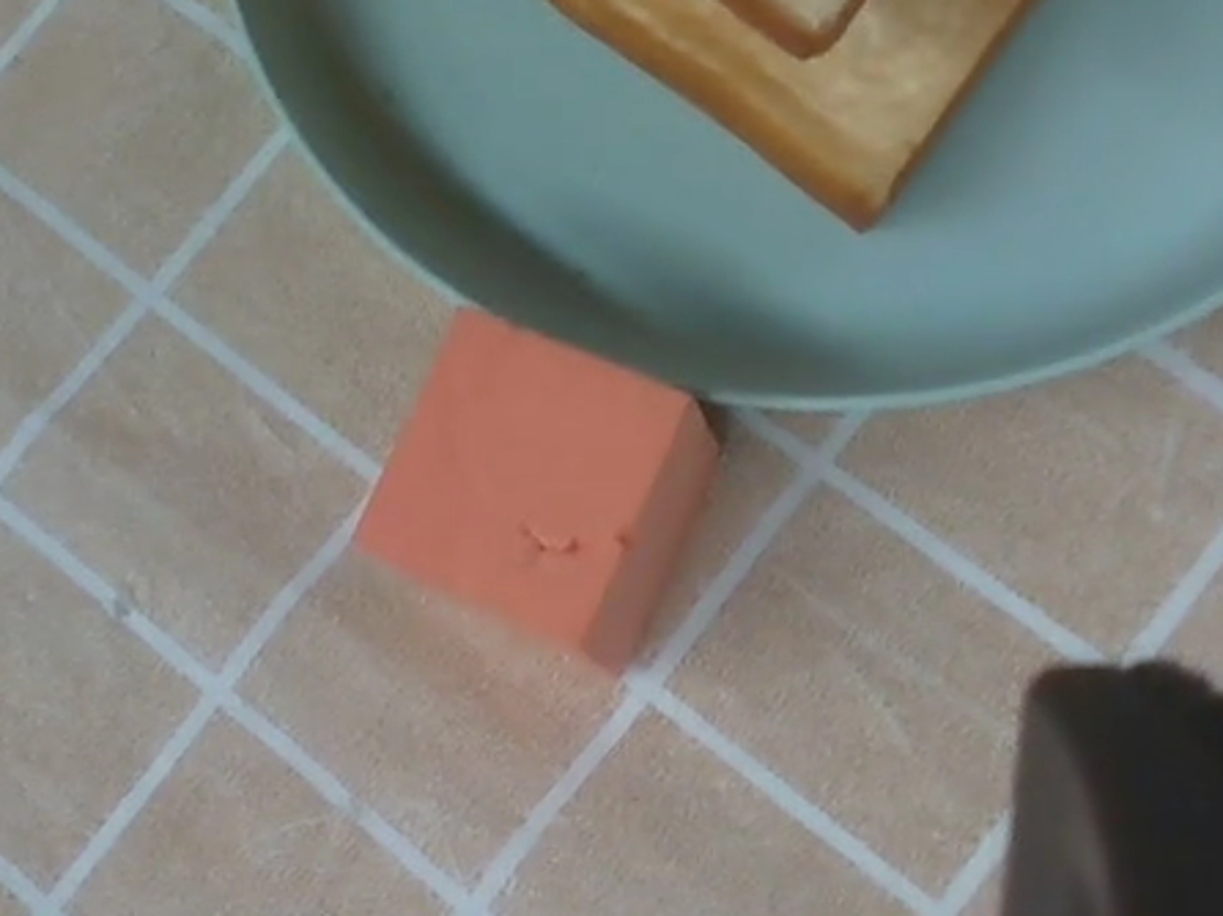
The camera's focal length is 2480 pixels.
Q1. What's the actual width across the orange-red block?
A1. Roughly 1.7 inches.

